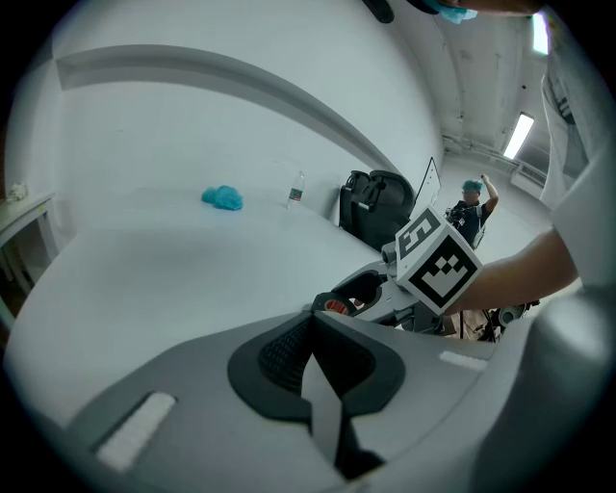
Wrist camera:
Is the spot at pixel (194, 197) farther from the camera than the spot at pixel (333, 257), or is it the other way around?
the spot at pixel (194, 197)
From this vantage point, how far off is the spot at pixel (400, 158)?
about 1.492 m
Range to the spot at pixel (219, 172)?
about 0.716 m
